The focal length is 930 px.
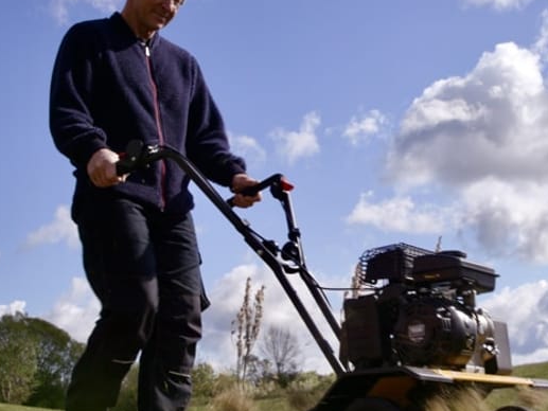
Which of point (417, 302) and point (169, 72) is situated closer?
point (417, 302)

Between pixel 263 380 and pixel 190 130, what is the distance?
32.2 feet

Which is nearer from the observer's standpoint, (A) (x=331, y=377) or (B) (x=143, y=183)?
(B) (x=143, y=183)

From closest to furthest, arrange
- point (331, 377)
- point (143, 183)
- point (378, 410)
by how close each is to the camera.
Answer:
point (378, 410), point (143, 183), point (331, 377)

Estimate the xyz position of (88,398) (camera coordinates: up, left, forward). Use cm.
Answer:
(-101, 96, 496)

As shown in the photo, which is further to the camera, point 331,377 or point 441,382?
point 331,377

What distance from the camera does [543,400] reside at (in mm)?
5036

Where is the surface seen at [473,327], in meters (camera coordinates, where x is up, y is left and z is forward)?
(-0.63, -1.02, 4.67)

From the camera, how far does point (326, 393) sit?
4490 millimetres

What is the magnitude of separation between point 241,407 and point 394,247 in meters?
1.11

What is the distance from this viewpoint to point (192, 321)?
17.1 feet

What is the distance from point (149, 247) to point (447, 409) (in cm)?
175

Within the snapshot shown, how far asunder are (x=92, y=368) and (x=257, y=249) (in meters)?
1.07

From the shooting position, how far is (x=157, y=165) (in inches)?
200

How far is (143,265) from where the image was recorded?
4.83 m

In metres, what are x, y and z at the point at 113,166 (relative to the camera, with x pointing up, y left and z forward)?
(0.18, 0.76, 4.51)

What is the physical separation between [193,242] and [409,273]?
129cm

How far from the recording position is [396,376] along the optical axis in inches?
170

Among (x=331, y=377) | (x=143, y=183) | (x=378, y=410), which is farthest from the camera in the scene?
(x=331, y=377)

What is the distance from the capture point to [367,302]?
462 cm

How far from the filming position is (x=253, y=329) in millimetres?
19816

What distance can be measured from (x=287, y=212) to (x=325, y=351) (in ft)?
2.56

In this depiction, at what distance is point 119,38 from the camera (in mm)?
5293
